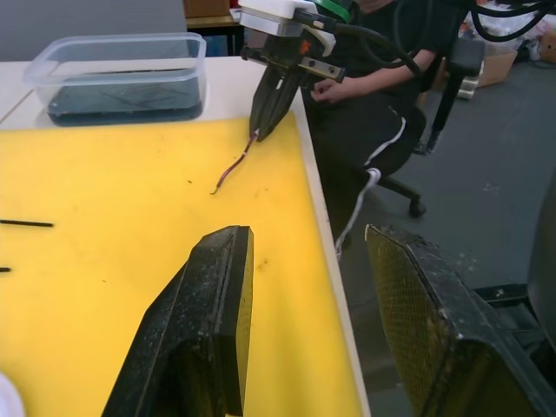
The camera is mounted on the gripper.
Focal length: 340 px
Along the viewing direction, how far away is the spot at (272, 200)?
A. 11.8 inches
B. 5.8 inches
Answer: A
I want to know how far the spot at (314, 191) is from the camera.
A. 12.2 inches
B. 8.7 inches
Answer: A
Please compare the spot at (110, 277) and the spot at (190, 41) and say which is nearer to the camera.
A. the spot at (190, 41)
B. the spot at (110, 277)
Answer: B
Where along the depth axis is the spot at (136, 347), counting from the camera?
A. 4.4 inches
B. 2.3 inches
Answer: B
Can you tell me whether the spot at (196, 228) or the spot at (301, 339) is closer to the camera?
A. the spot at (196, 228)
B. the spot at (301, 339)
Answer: B
